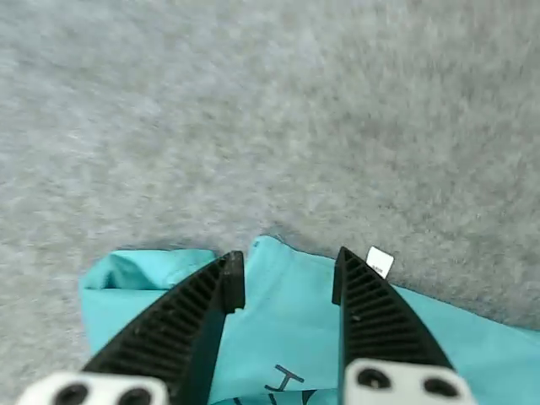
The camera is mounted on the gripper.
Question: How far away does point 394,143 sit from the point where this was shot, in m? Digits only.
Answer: 0.189

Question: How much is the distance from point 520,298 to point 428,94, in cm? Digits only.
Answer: 12.9

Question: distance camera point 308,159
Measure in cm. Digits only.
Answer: 19.0

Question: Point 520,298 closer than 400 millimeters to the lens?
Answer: Yep

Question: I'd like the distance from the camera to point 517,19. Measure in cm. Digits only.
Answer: 17.4

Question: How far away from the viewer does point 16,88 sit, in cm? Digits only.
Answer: 17.8

